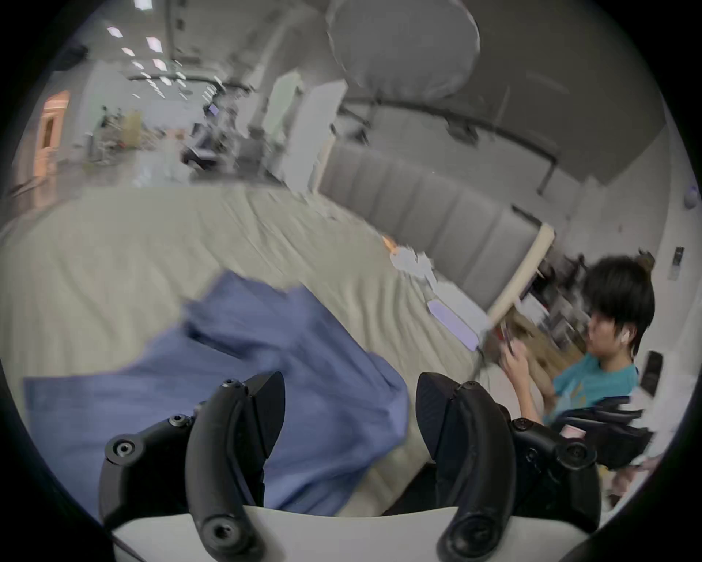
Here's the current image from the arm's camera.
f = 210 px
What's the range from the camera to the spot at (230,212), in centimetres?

52.8 centimetres

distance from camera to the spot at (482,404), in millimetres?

61 millimetres

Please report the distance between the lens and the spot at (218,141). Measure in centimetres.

274.3 centimetres

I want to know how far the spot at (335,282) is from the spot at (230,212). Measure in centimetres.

38.9 centimetres

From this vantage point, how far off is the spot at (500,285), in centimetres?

62.2 centimetres

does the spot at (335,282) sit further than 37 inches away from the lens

no

